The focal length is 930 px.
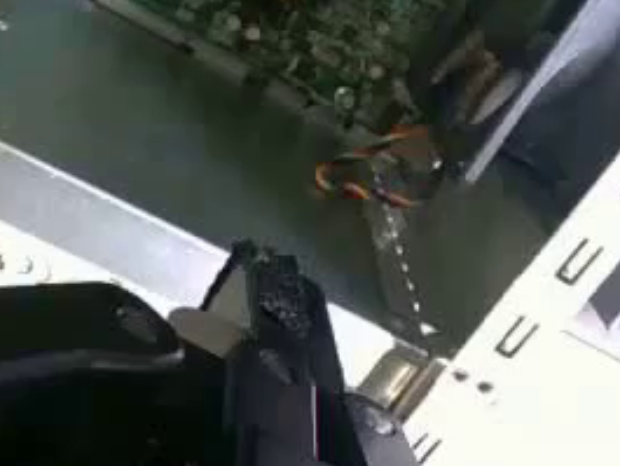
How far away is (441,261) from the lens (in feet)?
0.85

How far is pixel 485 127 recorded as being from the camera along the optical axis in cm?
21.5

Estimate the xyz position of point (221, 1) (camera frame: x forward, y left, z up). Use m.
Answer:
(0.336, 0.032, 0.081)

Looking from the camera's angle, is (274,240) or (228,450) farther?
(274,240)

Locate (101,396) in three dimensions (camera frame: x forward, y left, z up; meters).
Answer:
(0.099, 0.023, -0.018)

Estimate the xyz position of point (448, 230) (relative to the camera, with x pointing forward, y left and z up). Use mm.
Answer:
(266, -38, 0)

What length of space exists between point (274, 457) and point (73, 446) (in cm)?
2.4

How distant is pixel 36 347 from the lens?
0.310 feet

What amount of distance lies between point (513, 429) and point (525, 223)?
24.1cm

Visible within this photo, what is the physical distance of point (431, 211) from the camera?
0.943ft

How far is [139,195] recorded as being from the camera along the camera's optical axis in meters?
0.22

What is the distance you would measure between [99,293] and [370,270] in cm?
15.2

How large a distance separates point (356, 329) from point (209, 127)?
94 millimetres

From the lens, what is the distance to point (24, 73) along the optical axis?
0.24m

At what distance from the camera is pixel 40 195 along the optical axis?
0.689ft

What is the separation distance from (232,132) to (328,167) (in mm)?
33

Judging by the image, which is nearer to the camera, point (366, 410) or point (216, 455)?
point (216, 455)

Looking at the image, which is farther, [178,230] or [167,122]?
[167,122]

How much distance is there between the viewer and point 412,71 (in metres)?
0.29

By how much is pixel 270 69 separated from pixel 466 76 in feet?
0.38

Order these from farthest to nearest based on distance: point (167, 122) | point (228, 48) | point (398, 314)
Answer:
point (228, 48), point (167, 122), point (398, 314)

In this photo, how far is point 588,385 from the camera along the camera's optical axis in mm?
431

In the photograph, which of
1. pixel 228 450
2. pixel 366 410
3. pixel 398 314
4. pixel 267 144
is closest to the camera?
pixel 228 450
